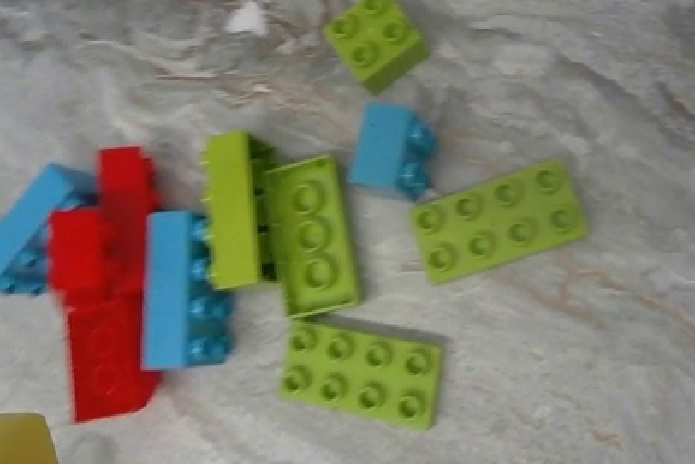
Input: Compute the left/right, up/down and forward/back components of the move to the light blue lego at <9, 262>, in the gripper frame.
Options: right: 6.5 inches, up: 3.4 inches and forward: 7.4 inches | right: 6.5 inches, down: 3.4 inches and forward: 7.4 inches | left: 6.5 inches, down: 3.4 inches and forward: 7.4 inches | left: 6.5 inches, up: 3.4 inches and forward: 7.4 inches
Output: left: 6.5 inches, down: 3.4 inches and forward: 7.4 inches
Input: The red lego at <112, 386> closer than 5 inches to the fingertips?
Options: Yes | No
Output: No
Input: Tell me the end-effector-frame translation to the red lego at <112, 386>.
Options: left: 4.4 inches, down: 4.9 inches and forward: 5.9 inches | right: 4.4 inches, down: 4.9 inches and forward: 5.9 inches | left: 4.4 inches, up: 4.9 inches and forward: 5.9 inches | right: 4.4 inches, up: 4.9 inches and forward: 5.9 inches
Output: left: 4.4 inches, down: 4.9 inches and forward: 5.9 inches
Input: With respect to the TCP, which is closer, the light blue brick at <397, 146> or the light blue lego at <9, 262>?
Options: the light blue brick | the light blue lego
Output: the light blue brick
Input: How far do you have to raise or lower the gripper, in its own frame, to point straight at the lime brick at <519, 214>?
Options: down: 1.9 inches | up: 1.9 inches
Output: down: 1.9 inches
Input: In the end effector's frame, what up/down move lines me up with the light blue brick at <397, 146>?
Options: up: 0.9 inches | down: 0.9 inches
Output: down: 0.9 inches
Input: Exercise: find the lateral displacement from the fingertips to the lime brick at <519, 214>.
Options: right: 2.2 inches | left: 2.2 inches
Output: right: 2.2 inches
